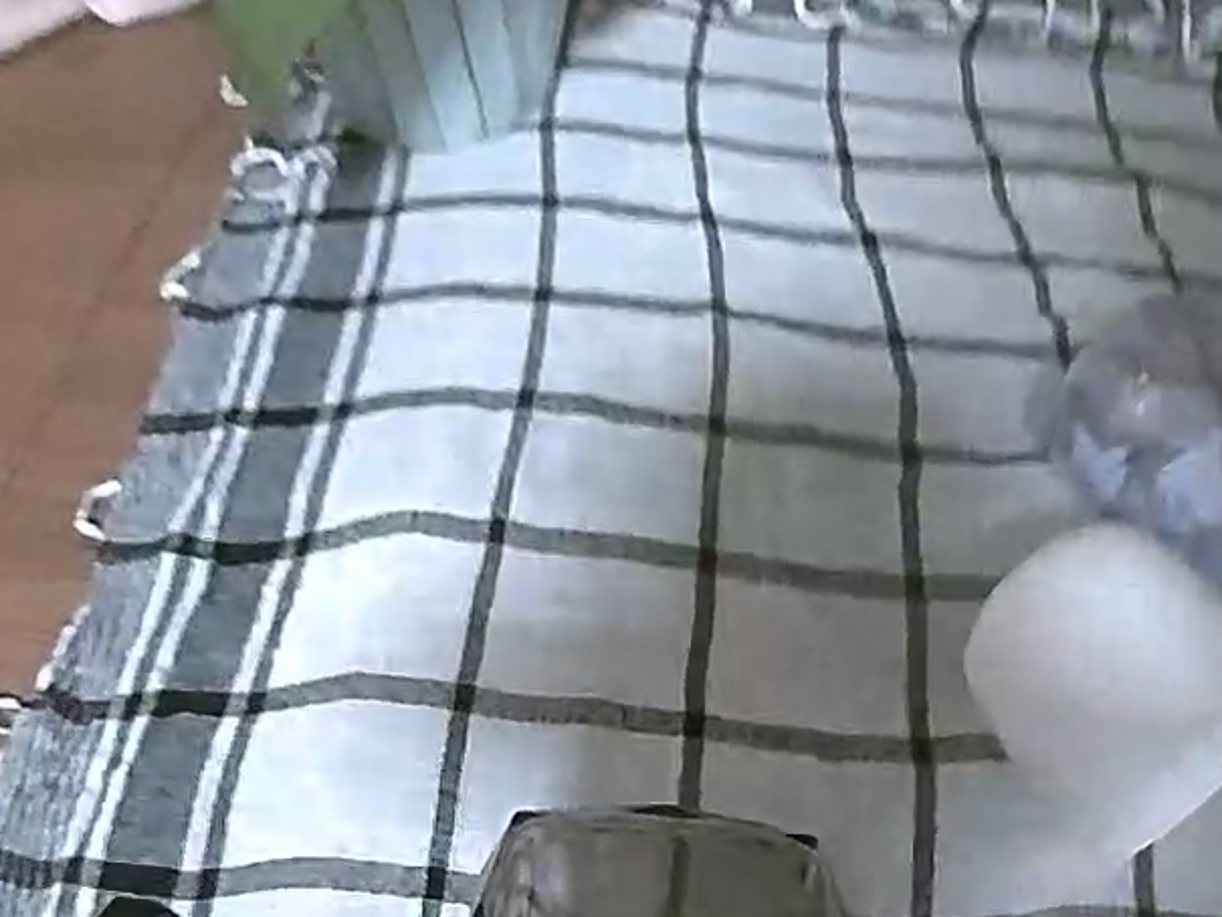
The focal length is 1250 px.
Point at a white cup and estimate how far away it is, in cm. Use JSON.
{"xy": [1119, 677], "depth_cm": 26.8}
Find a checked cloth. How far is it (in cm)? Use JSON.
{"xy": [592, 457], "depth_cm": 37.5}
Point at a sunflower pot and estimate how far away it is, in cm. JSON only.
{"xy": [445, 57], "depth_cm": 43.9}
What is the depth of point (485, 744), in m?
0.316
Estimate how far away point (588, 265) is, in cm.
43.1
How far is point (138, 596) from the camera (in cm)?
33.7
